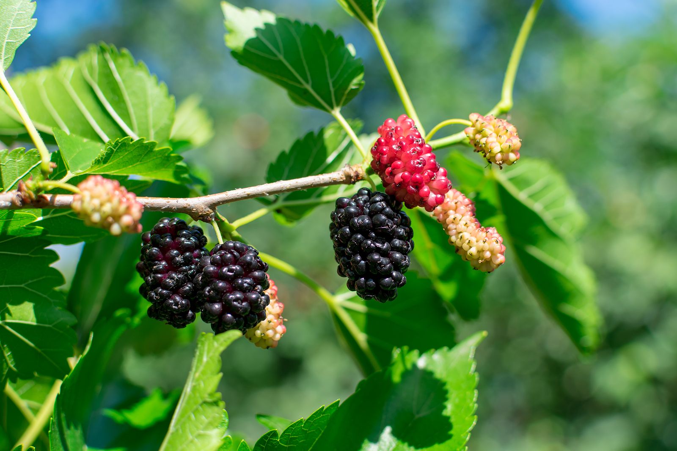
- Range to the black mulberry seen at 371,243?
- Close to 13 centimeters.
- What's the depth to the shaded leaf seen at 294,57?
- Maybe 17 centimeters.
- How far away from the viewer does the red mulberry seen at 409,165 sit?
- Around 13 centimeters.
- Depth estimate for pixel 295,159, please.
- About 17 centimeters.
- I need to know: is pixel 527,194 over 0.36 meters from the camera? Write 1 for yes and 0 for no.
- 0
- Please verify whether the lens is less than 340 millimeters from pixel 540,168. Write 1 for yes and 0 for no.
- 1
